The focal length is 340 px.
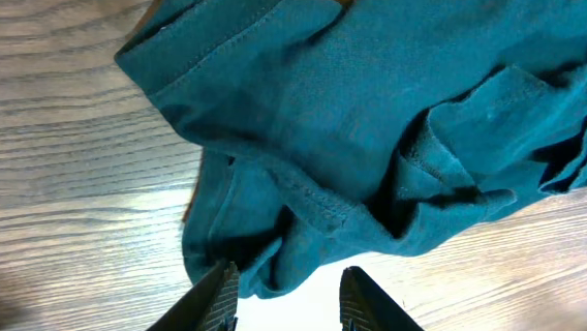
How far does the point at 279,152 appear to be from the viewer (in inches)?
6.53

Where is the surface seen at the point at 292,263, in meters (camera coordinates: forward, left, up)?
(0.203, 0.000, -0.059)

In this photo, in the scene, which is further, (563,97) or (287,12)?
(563,97)

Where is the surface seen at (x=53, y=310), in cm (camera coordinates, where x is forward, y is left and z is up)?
(19.3, 13.9, -8.4)

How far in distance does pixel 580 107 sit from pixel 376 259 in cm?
16.1

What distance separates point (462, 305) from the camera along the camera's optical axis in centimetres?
33.0

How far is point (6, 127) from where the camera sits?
13.4 centimetres

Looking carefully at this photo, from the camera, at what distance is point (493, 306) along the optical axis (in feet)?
1.147

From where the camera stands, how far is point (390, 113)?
172 mm

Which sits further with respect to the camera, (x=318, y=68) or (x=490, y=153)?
(x=490, y=153)

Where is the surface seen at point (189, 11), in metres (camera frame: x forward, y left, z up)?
(0.125, 0.039, 0.058)

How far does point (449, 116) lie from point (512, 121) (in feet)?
0.142

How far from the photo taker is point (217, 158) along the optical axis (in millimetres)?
165

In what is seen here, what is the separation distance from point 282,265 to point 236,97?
0.108 m

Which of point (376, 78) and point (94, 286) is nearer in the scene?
point (376, 78)

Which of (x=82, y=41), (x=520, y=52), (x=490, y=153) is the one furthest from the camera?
(x=490, y=153)

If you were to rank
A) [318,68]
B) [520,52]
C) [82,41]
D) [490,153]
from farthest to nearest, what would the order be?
[490,153], [520,52], [318,68], [82,41]

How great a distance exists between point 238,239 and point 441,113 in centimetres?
13.2

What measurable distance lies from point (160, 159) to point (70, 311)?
0.389 ft

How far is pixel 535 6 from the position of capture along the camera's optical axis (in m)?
0.162

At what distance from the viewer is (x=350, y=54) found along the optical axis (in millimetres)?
149

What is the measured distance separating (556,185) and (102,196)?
0.966ft

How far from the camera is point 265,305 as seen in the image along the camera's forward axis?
0.802 ft
